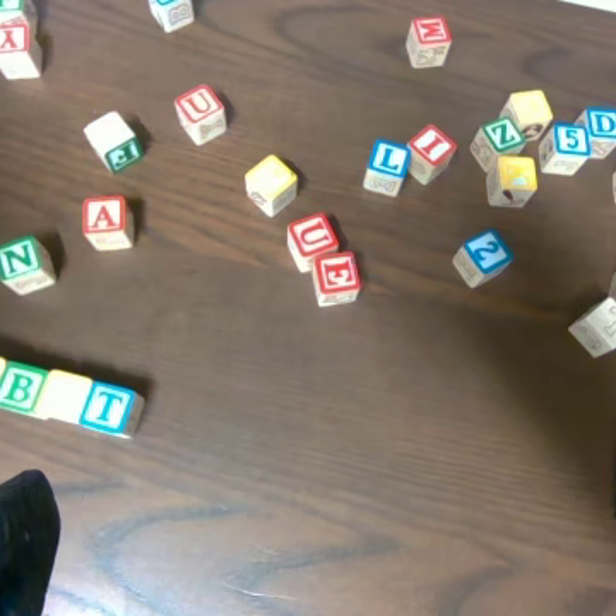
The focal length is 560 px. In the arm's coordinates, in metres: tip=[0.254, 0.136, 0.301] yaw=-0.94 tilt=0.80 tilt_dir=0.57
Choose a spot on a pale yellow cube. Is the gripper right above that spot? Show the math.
Pale yellow cube: at (64, 396)
Where the gripper would land: (296, 519)
Error right in the picture ≈ -0.157 m
Error up in the picture ≈ 0.075 m
Picture right, in the arm's axes = (cos(yaw), sin(yaw)) = (cos(-0.94), sin(-0.94)) = (0.590, -0.808)
Picture up, in the arm's axes = (-sin(yaw), cos(yaw)) = (0.808, 0.590)
Move = error right * picture right + error up * picture up = -0.157 * (0.590, -0.808) + 0.075 * (0.808, 0.590) = (-0.032, 0.171) m
New position = tip + move = (0.254, 0.136) + (-0.032, 0.171) = (0.222, 0.307) m
Length of the move = sqrt((-0.032)^2 + 0.171^2) = 0.174 m
Lined up (within 0.02 m)? 0.174 >= 0.02, so no
